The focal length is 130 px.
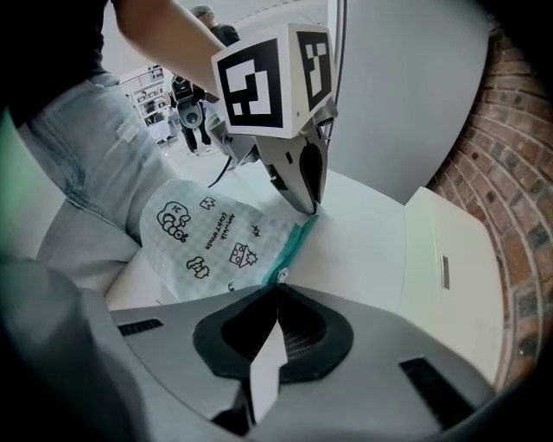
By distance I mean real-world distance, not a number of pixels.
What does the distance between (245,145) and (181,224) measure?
0.099 metres

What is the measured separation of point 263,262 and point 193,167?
0.358 meters

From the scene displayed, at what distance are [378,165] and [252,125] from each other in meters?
0.659

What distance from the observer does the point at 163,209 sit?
0.107m

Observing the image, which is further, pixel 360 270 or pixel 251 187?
pixel 251 187

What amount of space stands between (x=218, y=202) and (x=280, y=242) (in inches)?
3.24

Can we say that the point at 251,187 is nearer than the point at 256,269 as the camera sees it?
No

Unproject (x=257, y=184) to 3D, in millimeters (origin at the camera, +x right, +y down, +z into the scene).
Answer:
(-39, -71, 236)

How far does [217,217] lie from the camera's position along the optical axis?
13.1 cm

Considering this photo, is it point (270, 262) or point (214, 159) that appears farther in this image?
point (214, 159)

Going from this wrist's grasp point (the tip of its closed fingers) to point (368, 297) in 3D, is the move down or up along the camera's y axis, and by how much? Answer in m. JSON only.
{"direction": "down", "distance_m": 0.034}

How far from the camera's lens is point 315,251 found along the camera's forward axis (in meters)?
0.159

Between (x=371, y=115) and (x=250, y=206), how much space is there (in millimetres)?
601

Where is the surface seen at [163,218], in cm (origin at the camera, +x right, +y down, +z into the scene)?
(-11.4, -0.3, 10.5)

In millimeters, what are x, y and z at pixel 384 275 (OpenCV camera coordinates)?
(135, 69, 131)

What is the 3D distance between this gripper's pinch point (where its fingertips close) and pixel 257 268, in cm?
3.5

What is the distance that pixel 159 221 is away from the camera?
0.102 metres

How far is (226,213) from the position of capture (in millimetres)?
136

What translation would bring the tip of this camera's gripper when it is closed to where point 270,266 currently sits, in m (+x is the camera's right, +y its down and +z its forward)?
(-0.002, -0.004, 0.033)

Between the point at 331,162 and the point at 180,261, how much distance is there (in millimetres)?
736

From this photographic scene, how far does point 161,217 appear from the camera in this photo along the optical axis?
0.104 meters

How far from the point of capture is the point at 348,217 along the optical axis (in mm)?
190

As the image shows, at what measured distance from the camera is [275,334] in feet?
0.345

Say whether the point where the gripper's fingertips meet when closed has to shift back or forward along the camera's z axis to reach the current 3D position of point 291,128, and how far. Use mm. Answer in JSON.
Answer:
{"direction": "back", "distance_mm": 44}

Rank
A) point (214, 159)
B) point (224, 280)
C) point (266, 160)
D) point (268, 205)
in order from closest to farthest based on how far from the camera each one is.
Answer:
1. point (266, 160)
2. point (224, 280)
3. point (268, 205)
4. point (214, 159)

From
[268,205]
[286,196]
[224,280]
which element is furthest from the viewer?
[268,205]

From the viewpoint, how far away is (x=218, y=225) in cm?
13.0
